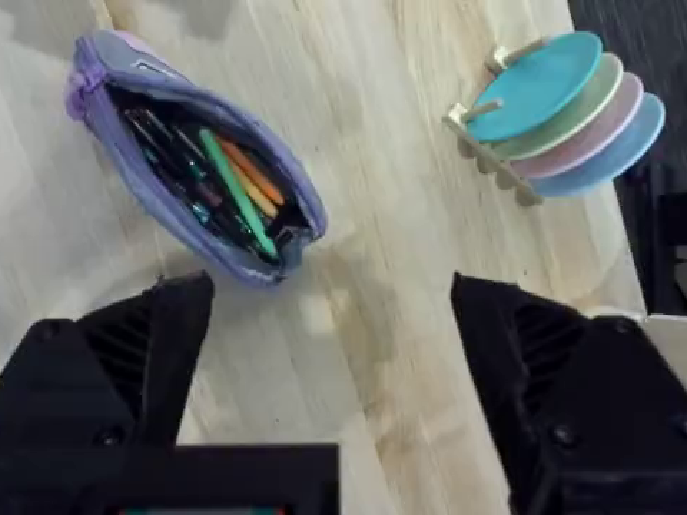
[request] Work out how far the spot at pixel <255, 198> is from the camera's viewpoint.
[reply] From the viewpoint of this photo, the spot at pixel <255, 198> is 41.1 cm away.
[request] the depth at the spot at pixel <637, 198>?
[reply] From where the picture was taken, the spot at pixel <637, 198> is about 148.5 cm away.
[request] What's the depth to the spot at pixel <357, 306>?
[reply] The photo places the spot at pixel <357, 306> at a depth of 46.4 cm.
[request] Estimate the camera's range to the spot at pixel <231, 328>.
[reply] The distance between the lens and the spot at pixel <231, 328> is 43.5 cm.
